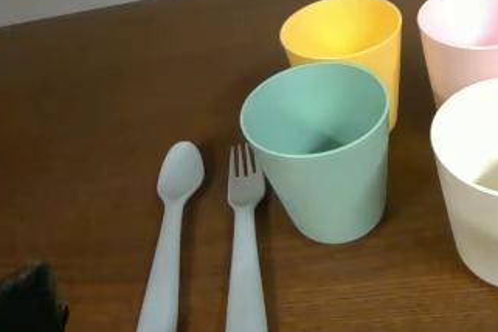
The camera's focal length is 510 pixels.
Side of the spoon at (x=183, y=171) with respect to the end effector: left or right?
Left!
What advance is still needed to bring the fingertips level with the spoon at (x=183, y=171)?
It's 9 inches.
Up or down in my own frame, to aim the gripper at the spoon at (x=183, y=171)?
It's down.
